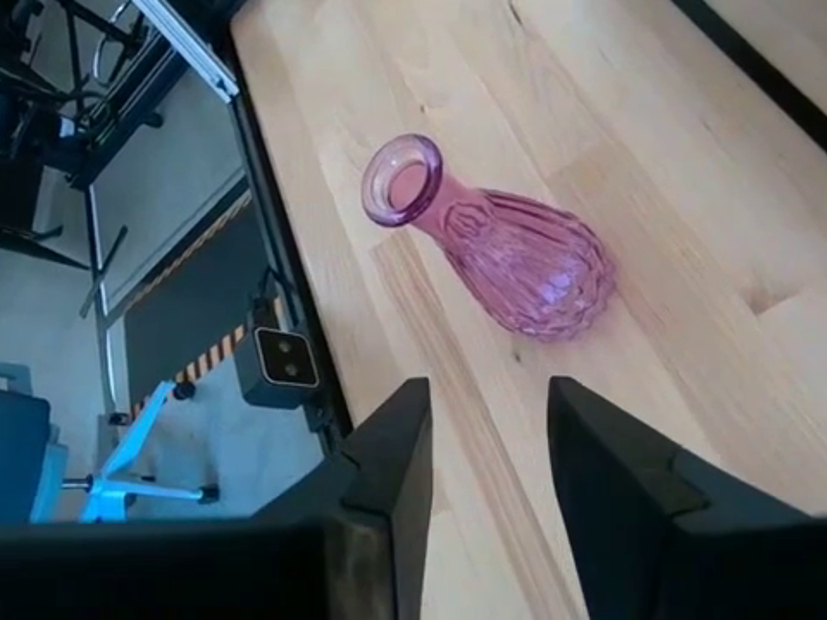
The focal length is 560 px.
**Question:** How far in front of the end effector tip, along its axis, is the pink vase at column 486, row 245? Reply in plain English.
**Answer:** In the gripper's forward direction, the gap from the tips to the pink vase at column 486, row 245 measures 13.0 centimeters.

